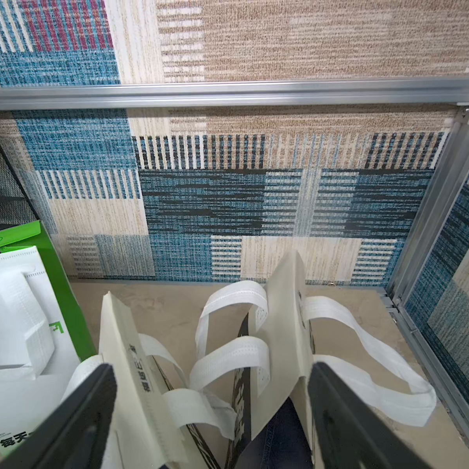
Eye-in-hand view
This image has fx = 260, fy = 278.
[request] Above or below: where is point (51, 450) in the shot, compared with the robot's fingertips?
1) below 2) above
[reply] 1) below
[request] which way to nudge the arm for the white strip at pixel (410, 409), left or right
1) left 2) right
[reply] 2) right
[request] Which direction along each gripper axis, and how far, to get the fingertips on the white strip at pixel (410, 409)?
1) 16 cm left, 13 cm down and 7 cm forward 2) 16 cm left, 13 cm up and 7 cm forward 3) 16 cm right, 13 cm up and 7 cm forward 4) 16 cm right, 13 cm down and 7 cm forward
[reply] 4) 16 cm right, 13 cm down and 7 cm forward
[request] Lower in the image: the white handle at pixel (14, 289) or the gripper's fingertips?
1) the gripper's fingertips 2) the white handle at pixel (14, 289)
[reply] 1) the gripper's fingertips
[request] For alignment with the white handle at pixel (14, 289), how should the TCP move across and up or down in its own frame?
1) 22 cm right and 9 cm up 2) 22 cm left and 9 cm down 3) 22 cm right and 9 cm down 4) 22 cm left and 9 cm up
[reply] 2) 22 cm left and 9 cm down
